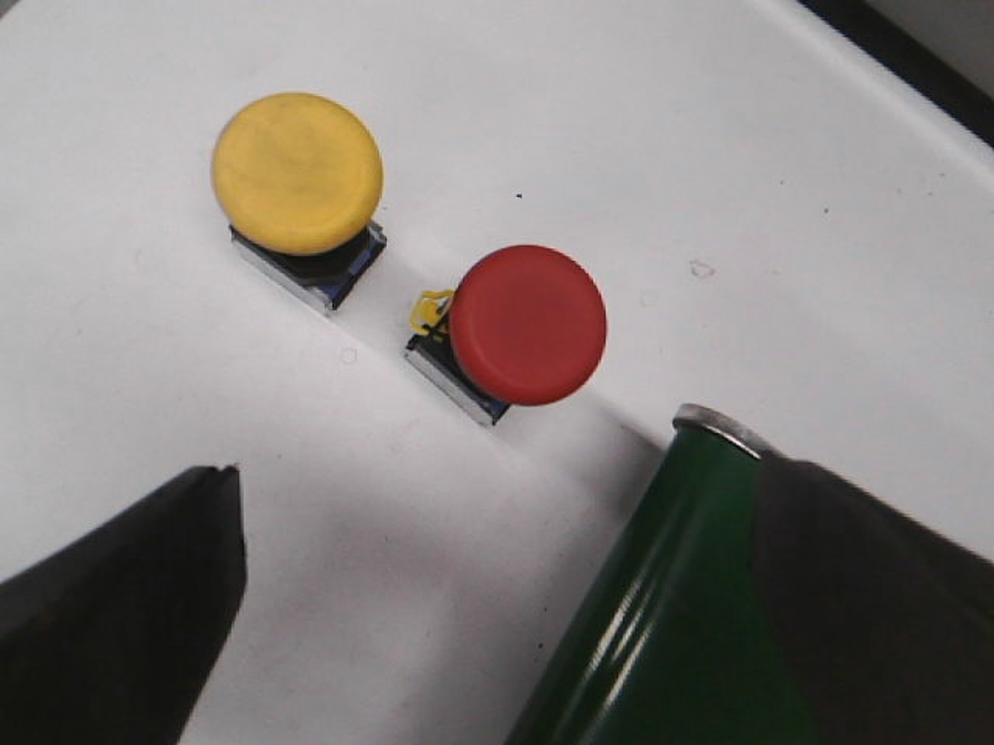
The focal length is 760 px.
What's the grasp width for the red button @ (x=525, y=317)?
about 3.8 cm

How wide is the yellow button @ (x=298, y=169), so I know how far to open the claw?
about 3.7 cm

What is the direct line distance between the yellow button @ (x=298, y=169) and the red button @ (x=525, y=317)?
about 6.2 cm

